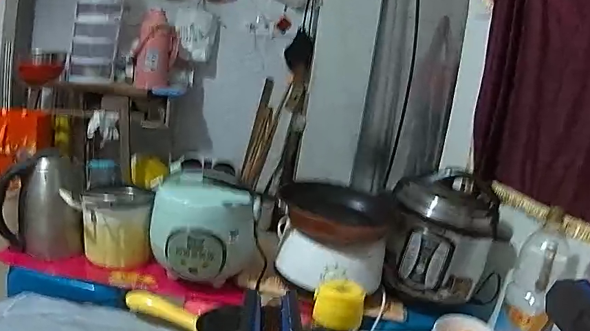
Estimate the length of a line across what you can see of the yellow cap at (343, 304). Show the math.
Physical size ~ 3.4 cm
Edges: (314, 301), (363, 307)
Size in the image = sqrt((363 - 314)**2 + (307 - 301)**2) = 49 px
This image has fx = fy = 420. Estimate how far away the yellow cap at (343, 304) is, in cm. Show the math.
Distance from the camera = focal length * physical size / size in the image = 420 * 3.4 / 49 = 29.1 cm
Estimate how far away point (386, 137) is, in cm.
218.5
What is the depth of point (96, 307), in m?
0.716
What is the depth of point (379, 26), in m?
2.017
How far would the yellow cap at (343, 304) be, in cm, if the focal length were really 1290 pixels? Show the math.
Distance from the camera = focal length * physical size / size in the image = 1290 * 3.4 / 49 = 89.5 cm
